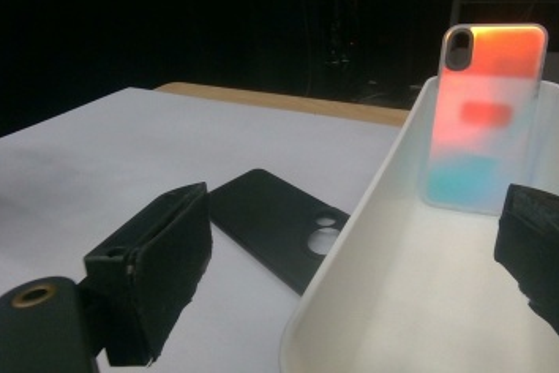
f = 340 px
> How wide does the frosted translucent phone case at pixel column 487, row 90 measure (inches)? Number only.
2.9
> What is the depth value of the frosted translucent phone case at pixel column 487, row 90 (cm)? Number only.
26.9
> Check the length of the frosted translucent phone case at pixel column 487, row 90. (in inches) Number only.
5.7
